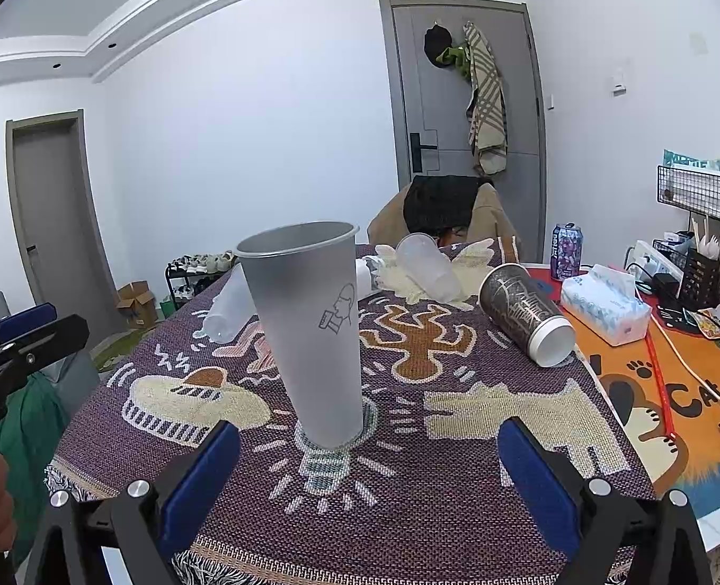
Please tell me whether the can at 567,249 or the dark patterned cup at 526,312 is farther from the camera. the can
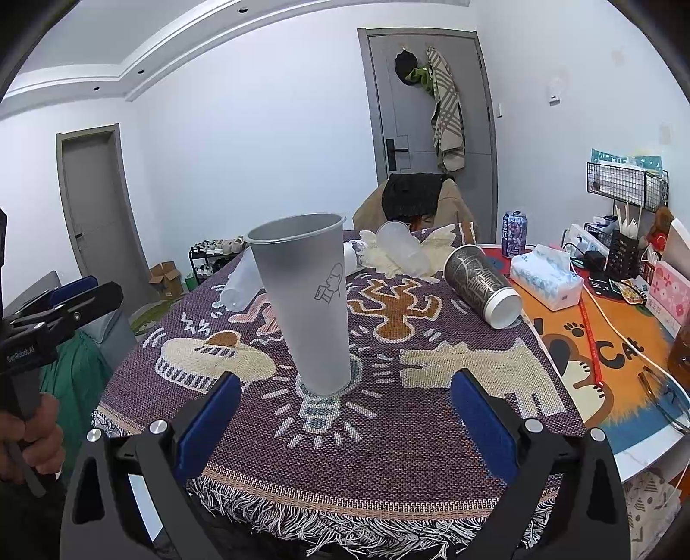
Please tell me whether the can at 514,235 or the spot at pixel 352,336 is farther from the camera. the can at 514,235
